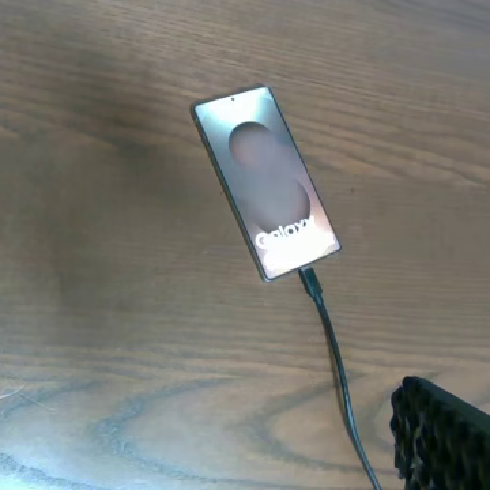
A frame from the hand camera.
[INFO] the phone at (275, 203) forward separation from the jaw tips along the gripper's axis: 0.28 m
[INFO] gripper lateral delta to the phone at (275, 203): Right 0.06 m
